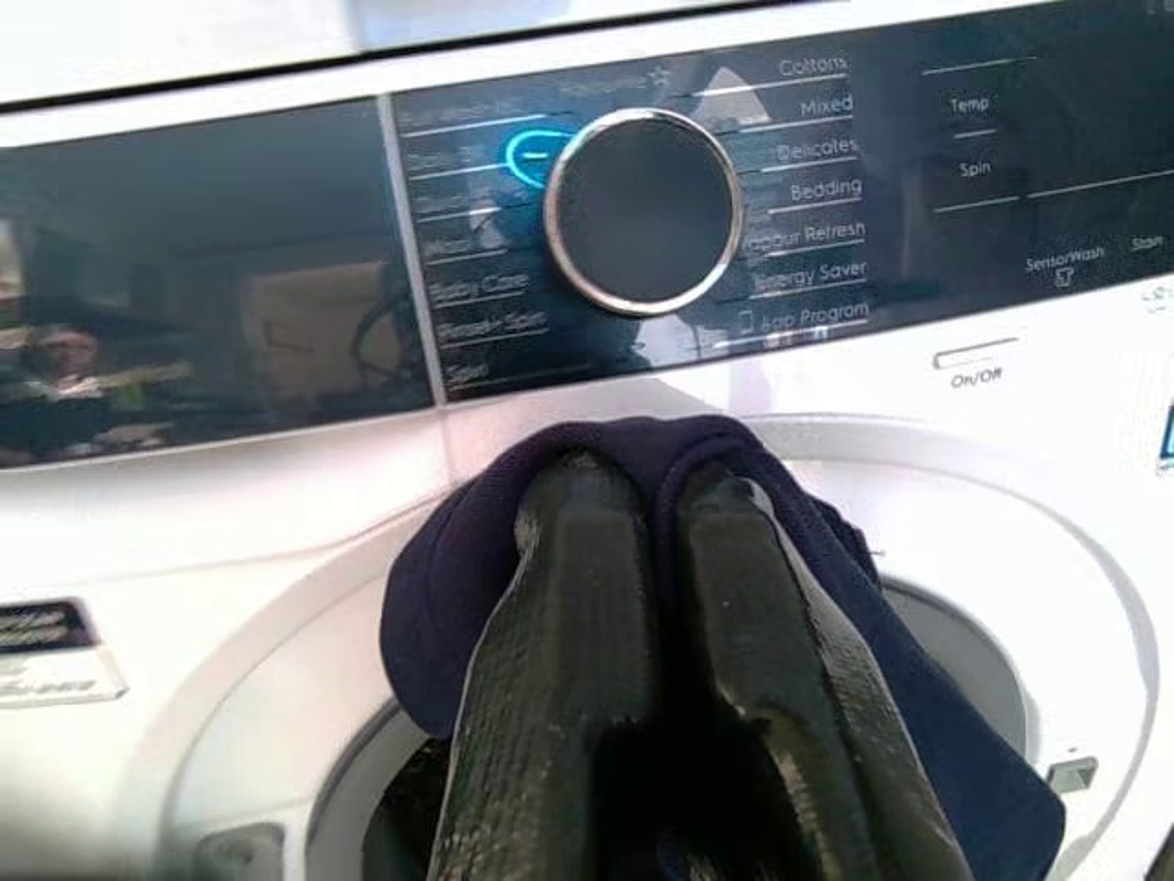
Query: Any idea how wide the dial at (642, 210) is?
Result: About 0.054m
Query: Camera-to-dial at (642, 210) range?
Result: About 0.204m
